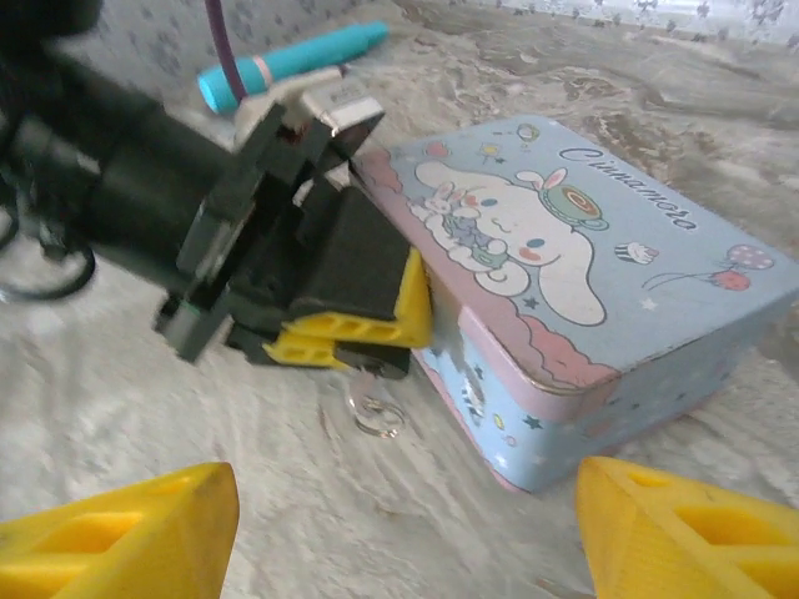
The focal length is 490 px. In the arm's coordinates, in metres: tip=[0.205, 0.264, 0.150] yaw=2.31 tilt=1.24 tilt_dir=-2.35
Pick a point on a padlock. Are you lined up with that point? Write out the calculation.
Padlock: at (376, 362)
Going straight down, the gripper lands: below the image
Error right in the image: about -0.021 m
Error up in the image: about 0.081 m
Image right, in the arm's axes = (cos(yaw), sin(yaw)) = (cos(2.31), sin(2.31)) = (-0.674, 0.739)
Image up, in the arm's axes = (-sin(yaw), cos(yaw)) = (-0.739, -0.674)
Move = error right * image right + error up * image up = -0.021 * (-0.674, 0.739) + 0.081 * (-0.739, -0.674) = (-0.046, -0.070) m
Target = tip + move = (0.205, 0.264) + (-0.046, -0.070) = (0.159, 0.194) m
Length of the move = sqrt((-0.046)^2 + (-0.070)^2) = 0.084 m
Lined up (within 0.02 m)? 0.084 >= 0.02, so no
